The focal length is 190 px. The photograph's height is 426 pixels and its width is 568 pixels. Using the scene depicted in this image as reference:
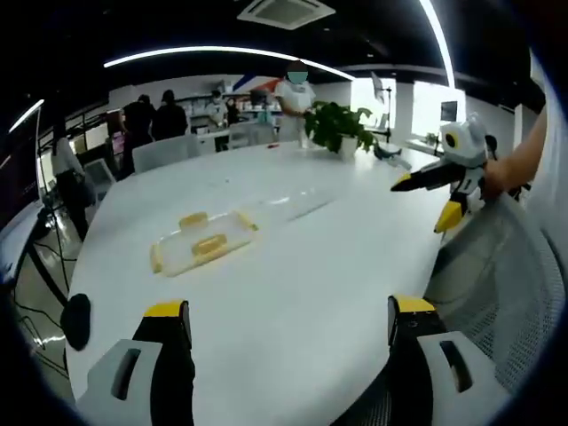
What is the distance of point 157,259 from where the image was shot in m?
0.257

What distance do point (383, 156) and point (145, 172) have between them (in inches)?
52.20

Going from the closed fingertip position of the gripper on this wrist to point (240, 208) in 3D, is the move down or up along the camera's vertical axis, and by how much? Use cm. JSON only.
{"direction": "up", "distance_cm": 6.4}

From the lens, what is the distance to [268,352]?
15.2cm

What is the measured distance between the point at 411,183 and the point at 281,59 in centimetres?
540.3

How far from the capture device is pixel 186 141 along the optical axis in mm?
994

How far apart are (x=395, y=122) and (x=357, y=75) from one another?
1.905 m

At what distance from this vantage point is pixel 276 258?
0.912 ft

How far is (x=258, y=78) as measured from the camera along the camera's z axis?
14.762 ft

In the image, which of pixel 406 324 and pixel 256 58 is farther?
pixel 256 58

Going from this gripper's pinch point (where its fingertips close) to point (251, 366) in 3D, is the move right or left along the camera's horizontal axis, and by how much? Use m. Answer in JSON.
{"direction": "left", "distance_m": 0.033}

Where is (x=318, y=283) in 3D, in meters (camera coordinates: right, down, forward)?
(0.039, 0.092, 0.235)

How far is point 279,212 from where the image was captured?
39.9 cm

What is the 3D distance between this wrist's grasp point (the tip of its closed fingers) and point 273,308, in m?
0.099

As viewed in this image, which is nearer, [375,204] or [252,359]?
[252,359]

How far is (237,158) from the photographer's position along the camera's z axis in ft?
2.953

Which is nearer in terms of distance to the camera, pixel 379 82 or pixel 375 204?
pixel 375 204

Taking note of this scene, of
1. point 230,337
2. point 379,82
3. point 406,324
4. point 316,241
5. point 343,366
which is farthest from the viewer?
point 379,82

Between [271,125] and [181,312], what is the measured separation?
9.766ft

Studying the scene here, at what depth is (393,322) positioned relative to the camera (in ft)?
0.245

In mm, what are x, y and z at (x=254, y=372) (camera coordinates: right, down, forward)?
(-33, 152, 131)

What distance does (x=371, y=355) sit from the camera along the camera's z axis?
0.140 metres

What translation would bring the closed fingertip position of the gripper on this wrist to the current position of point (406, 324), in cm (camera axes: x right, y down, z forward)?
(5.9, 0.3, -5.8)

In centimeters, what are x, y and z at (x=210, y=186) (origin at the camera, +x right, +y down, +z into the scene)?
(-24.0, -8.4, 54.5)

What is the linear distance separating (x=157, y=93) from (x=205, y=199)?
5.036 metres

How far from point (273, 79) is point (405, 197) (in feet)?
19.301

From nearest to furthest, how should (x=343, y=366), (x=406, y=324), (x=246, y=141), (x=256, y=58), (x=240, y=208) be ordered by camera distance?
(x=406, y=324)
(x=343, y=366)
(x=240, y=208)
(x=246, y=141)
(x=256, y=58)
